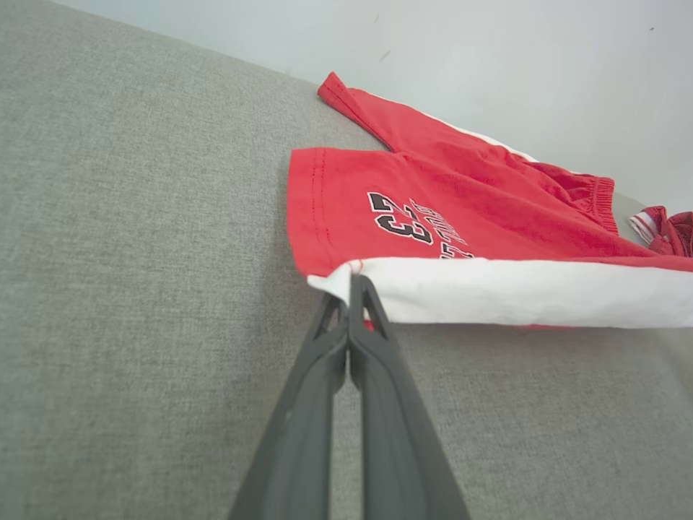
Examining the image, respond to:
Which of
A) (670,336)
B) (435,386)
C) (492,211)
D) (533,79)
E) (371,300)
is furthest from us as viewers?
(533,79)

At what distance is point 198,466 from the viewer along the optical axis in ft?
0.34

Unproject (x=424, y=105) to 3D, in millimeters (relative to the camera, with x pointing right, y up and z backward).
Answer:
(119, 240, -544)

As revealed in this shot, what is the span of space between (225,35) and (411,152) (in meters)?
0.31

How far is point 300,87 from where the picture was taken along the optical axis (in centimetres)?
28.9

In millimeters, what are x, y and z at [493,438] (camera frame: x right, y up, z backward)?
(62, -76, -152)

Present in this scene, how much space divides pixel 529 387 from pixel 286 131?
0.658 feet

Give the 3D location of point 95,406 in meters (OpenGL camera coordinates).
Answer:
(-0.074, -0.043, -0.102)

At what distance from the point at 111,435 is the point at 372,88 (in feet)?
1.69

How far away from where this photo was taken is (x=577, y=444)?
0.563 feet

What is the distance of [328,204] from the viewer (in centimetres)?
17.2

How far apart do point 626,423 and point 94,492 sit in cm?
24.9

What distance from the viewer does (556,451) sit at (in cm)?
16.3

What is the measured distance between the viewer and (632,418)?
200 mm

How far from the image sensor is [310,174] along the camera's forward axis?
184mm

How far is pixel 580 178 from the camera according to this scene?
1.092 feet

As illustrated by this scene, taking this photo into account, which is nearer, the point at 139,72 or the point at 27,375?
the point at 27,375

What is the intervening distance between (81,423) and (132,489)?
24 millimetres

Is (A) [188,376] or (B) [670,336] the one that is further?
(B) [670,336]

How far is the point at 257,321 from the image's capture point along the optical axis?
0.447 ft

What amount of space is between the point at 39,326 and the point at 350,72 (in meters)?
0.48

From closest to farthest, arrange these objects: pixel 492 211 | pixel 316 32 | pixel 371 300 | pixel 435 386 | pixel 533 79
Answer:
1. pixel 371 300
2. pixel 435 386
3. pixel 492 211
4. pixel 316 32
5. pixel 533 79

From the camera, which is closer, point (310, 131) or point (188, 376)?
point (188, 376)
